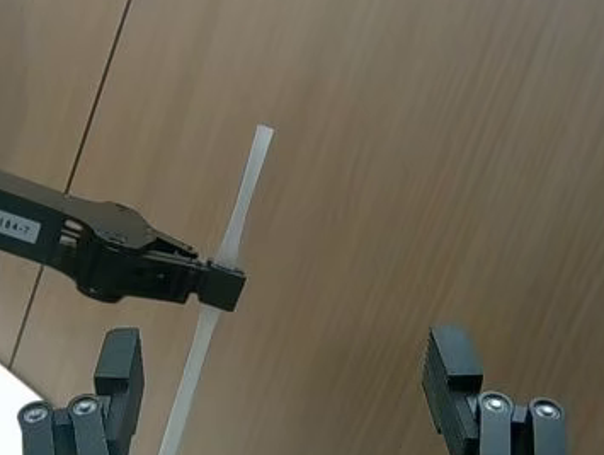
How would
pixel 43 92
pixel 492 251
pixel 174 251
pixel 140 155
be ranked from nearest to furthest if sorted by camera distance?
1. pixel 174 251
2. pixel 492 251
3. pixel 140 155
4. pixel 43 92

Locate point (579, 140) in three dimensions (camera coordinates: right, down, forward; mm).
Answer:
(185, -58, 469)

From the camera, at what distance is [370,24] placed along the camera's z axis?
592mm

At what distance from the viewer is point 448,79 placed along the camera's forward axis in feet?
1.76

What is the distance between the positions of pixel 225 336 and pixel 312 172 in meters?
0.16

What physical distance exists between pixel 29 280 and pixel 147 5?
1.273 ft

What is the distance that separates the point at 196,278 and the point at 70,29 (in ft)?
2.45

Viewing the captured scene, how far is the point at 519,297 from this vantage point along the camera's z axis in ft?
1.53

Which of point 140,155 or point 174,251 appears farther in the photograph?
point 140,155

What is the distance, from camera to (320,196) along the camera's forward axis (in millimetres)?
576

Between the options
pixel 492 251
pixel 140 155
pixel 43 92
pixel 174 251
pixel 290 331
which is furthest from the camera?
pixel 43 92

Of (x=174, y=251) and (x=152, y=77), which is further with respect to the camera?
(x=152, y=77)

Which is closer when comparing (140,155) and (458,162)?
(458,162)

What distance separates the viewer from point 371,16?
0.59 metres

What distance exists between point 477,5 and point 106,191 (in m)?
0.47

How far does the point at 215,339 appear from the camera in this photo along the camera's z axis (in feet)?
1.96

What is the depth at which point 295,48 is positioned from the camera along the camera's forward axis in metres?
0.64

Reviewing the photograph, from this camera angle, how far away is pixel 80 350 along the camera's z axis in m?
0.76

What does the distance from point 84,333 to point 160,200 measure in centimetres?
19.0

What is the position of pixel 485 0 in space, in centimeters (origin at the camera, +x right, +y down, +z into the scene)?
(14.0, -17.4, 53.5)

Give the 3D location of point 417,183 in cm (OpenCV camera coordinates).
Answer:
(8.7, -3.3, 52.6)

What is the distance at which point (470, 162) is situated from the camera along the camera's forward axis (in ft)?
1.66

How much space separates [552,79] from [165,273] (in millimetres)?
330
